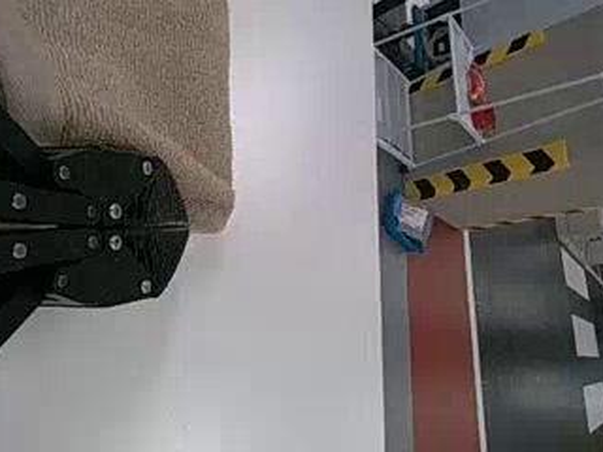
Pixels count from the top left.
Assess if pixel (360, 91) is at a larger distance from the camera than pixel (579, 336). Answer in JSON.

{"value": false}

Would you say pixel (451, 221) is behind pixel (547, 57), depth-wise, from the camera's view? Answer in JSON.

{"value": true}

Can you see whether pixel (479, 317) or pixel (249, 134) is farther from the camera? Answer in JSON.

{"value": "pixel (479, 317)"}

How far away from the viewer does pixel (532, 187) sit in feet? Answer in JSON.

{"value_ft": 6.8}

